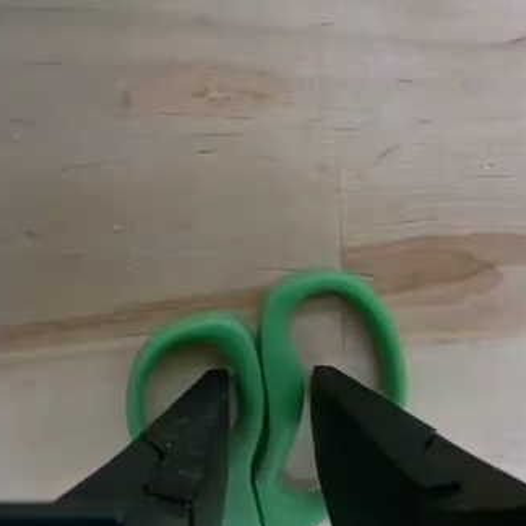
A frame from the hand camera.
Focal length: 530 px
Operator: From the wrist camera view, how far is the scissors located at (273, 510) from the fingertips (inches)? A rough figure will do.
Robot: 1
